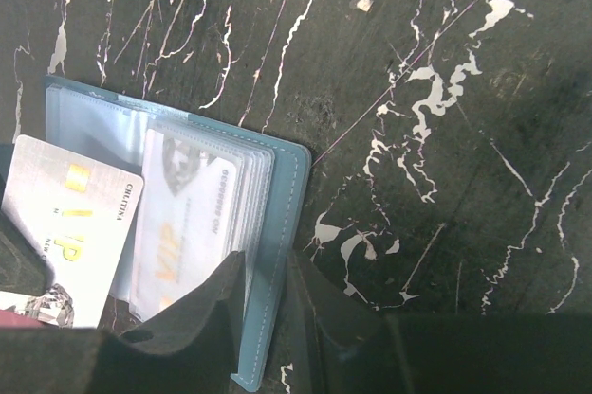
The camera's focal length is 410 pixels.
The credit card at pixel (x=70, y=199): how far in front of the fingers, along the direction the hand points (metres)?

Something like 0.033 metres.

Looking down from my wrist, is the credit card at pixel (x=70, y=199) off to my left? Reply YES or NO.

YES

